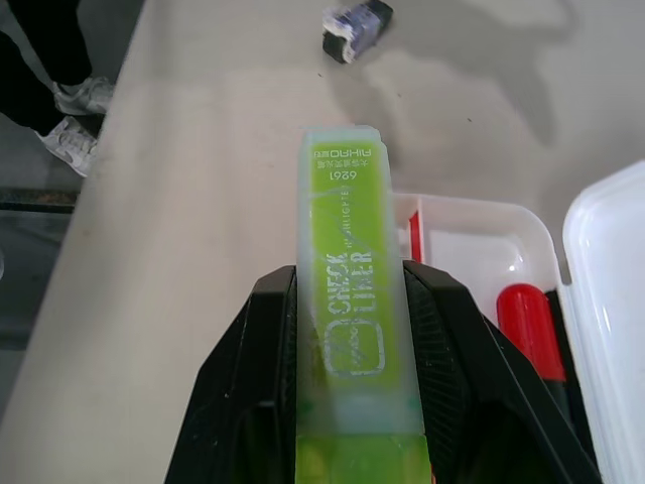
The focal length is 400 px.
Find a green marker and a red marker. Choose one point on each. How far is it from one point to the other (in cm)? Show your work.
Green marker: pixel (359, 402), depth ≈ 7.5 cm
Red marker: pixel (525, 318), depth ≈ 13.7 cm
Gap in the image plane ≈ 6.5 cm
Depth gap = 13.7 − 7.5 = 6.2 cm
Distance = √(gap in the image plane² + depth gap²) = √(6.5² + 6.2²) = 9.0 cm
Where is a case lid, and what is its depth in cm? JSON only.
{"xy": [606, 217], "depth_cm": 14.0}
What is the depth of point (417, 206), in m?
0.16
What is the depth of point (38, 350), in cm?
13.6
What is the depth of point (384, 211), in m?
0.10
